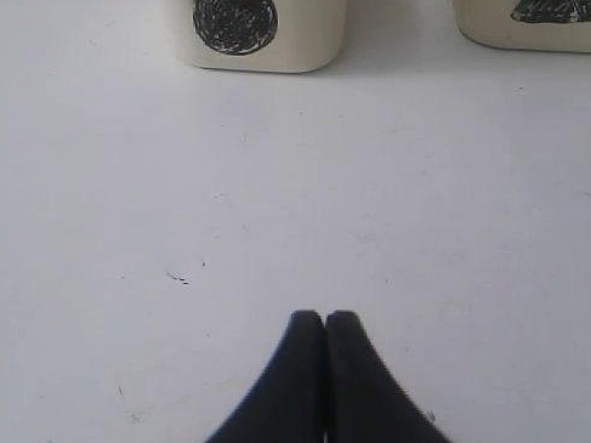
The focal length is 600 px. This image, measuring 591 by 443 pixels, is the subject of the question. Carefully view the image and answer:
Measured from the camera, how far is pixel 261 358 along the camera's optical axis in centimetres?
29.3

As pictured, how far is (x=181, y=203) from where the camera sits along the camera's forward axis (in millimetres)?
381

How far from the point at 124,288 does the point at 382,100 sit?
256 millimetres

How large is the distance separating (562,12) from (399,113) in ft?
0.536

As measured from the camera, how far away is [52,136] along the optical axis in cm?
43.8

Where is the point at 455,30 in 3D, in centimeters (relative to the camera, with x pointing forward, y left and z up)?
(56.6, -15.4, 18.4)

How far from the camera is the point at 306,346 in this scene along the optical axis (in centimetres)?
10.0

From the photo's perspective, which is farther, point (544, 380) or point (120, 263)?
point (120, 263)

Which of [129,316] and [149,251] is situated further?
[149,251]

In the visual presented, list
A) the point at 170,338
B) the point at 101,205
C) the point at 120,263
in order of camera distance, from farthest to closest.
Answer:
the point at 101,205, the point at 120,263, the point at 170,338

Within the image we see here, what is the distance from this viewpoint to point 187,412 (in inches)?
10.77

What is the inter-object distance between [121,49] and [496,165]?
34.5cm

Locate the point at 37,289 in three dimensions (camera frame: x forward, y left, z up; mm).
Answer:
(329, 138, -36)

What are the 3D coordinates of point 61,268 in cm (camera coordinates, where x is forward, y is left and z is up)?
(33.9, 12.9, -2.6)

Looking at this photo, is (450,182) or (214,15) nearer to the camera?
(450,182)

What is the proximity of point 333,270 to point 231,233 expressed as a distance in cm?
6.7

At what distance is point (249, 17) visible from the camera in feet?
1.508

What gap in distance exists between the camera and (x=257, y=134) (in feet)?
1.438

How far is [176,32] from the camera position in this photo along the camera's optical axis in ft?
1.597

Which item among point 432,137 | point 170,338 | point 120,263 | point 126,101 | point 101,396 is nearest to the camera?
point 101,396

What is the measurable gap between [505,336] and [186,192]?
21.1 centimetres

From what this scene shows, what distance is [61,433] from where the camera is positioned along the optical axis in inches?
10.55

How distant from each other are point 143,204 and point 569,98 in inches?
13.39
